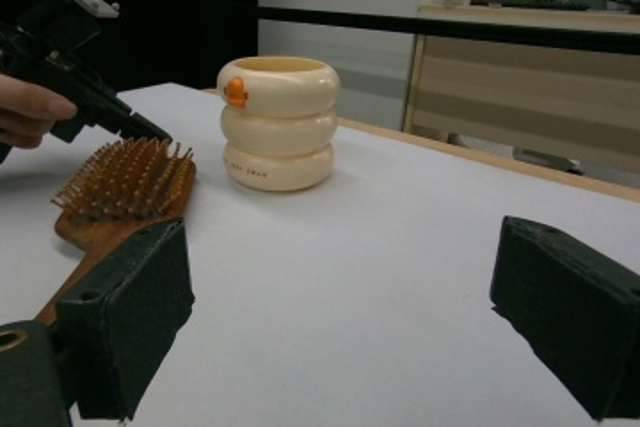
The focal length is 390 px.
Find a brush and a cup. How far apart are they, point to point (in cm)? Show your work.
Brush: at (127, 191), depth ≈ 26.0 cm
Cup: at (280, 91), depth ≈ 29.0 cm
Difference across the image ≈ 12.6 cm
Depth difference = 29.0 - 26.0 = 3.0 cm
Distance = √(difference across the image² + depth difference²) = √(12.6² + 3.0²) = 13.0 cm
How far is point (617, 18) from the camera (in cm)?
105.3
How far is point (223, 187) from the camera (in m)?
0.341
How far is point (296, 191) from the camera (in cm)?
33.9
